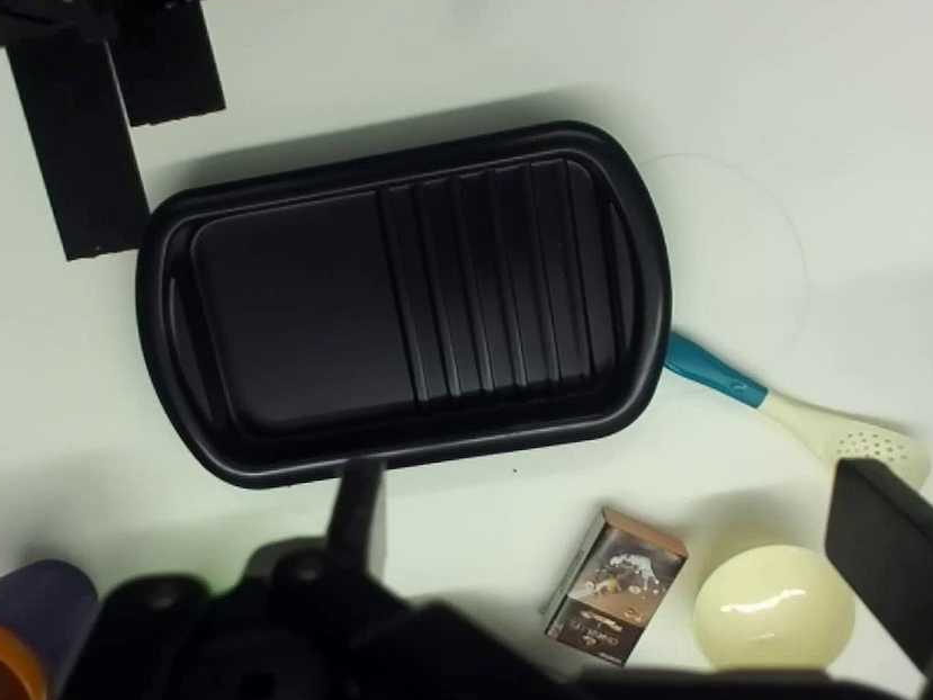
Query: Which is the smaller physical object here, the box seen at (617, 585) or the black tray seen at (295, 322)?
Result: the box
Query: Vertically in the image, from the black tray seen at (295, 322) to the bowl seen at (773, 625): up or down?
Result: down
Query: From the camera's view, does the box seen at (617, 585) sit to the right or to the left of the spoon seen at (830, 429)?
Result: left
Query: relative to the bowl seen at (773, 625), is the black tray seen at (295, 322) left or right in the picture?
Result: left
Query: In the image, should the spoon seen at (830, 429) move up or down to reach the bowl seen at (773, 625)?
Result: down
